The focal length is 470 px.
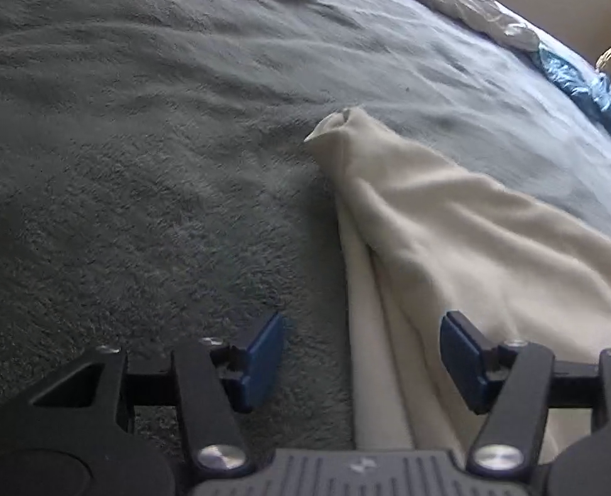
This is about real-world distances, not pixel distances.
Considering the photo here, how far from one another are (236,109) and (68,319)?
160 mm

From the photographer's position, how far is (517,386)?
79 millimetres

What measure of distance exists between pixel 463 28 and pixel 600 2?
1909mm

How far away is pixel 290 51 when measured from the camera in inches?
13.55

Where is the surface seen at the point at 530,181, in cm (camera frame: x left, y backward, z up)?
(-18.9, -36.2, 5.5)

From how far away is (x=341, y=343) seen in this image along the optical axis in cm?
17.7

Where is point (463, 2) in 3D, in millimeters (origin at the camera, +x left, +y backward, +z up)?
(-273, -716, 436)

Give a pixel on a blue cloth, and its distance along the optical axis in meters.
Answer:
[590,89], 0.734 meters

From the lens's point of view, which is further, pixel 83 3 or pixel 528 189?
pixel 528 189

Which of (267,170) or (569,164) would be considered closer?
(267,170)

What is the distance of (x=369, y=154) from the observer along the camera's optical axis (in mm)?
219

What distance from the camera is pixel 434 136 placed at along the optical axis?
34.3 cm

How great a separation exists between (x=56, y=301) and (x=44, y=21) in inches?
8.06

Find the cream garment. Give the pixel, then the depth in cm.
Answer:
(483, 235), 22.0 cm

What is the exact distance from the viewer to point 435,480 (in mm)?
57

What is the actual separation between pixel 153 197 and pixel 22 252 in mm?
61

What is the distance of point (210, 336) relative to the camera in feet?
0.513

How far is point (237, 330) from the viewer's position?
16.2cm

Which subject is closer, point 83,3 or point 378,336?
point 378,336

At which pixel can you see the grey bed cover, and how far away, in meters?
(105, 96), 0.215 meters
